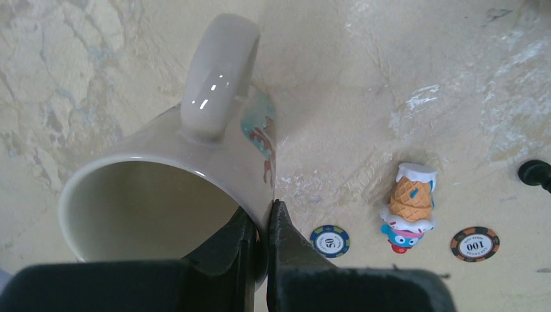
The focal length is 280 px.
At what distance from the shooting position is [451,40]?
0.194 meters

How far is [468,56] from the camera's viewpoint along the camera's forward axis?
197 millimetres

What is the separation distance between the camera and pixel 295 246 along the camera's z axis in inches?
3.32

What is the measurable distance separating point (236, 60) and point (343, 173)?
17.1 cm

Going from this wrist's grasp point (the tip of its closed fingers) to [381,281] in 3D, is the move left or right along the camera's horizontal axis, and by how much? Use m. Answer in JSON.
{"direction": "right", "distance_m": 0.020}

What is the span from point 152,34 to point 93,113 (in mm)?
101

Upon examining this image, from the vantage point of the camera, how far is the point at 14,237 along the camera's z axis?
1.168 feet

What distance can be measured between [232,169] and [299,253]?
0.048m

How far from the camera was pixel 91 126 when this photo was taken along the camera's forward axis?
0.268 meters

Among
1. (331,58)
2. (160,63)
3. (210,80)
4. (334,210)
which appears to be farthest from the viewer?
(334,210)

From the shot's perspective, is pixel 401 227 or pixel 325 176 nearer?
pixel 401 227

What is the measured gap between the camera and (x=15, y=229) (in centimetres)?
34.8

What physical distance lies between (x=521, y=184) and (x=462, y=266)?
96 millimetres

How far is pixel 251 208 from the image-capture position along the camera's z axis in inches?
4.27

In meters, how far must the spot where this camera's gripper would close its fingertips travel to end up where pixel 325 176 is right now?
0.115

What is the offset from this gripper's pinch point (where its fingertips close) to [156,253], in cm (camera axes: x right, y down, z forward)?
(-5.5, 2.5, -0.5)

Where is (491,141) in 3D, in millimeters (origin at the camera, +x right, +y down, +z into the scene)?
(167, -13, 218)

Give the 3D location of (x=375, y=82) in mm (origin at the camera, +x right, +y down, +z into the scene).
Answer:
(73, -58, 214)

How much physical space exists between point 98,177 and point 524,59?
10.65 inches

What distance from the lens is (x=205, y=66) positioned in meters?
0.099

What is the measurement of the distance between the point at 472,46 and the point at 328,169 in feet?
0.455

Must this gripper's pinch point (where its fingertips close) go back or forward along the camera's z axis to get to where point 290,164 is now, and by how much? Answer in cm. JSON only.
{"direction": "forward", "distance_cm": 10.4}

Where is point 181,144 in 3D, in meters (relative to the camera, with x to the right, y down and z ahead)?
(-0.037, -0.005, 0.105)

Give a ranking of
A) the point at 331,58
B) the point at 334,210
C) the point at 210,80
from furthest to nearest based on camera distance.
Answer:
the point at 334,210 → the point at 331,58 → the point at 210,80

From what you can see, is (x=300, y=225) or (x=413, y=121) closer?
(x=413, y=121)

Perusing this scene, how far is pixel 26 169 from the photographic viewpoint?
305mm
